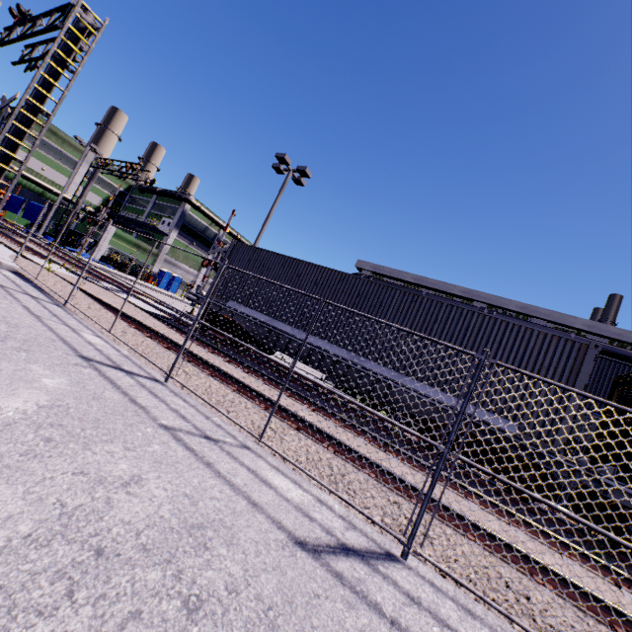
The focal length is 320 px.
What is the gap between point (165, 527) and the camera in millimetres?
2178

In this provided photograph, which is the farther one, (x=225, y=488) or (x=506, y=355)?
(x=506, y=355)

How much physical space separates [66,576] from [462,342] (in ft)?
28.2

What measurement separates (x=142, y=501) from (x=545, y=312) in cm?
2666

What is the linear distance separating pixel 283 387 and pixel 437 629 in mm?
2678

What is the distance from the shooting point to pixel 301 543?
8.77 ft

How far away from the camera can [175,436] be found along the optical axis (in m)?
3.54

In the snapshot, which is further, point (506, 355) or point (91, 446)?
point (506, 355)

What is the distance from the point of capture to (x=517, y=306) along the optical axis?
76.1ft

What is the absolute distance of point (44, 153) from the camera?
45875 mm

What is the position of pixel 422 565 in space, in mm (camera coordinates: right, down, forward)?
(1074, 2523, 3197)

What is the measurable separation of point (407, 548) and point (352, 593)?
3.38 ft

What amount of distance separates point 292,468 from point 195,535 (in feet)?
6.19

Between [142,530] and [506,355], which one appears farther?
[506,355]

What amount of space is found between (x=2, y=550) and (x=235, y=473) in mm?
1853

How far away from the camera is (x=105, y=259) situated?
133ft

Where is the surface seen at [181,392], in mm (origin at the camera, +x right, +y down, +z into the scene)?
(-2179, 1237, 5109)

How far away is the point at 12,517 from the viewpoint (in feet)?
6.33

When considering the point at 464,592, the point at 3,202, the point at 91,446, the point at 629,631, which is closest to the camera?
the point at 91,446

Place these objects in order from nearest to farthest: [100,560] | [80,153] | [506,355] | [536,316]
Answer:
1. [100,560]
2. [506,355]
3. [536,316]
4. [80,153]

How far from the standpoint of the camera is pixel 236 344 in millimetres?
11938

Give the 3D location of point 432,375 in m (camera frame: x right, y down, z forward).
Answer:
(3.16, 1.62, 8.59)

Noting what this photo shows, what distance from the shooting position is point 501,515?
5.50m
